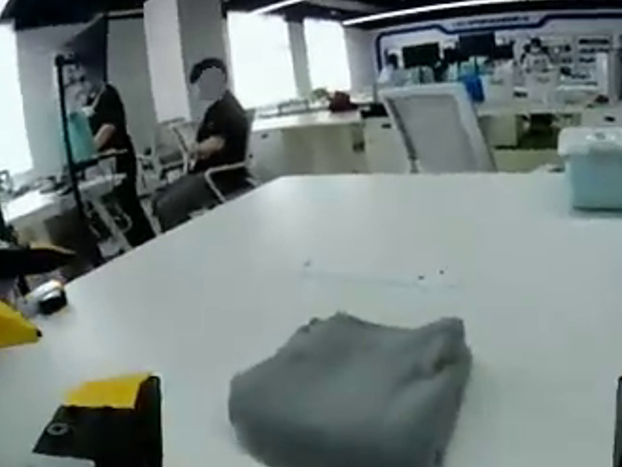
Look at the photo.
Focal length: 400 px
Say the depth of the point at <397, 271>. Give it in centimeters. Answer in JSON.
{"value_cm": 58.2}
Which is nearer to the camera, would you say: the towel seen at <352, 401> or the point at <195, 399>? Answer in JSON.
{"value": "towel seen at <352, 401>"}
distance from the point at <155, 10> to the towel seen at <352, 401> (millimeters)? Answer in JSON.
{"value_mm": 5146}
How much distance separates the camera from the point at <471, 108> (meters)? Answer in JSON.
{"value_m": 1.038}
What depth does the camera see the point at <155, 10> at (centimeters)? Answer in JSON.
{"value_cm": 411.0}
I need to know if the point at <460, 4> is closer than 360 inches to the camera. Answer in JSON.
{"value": true}
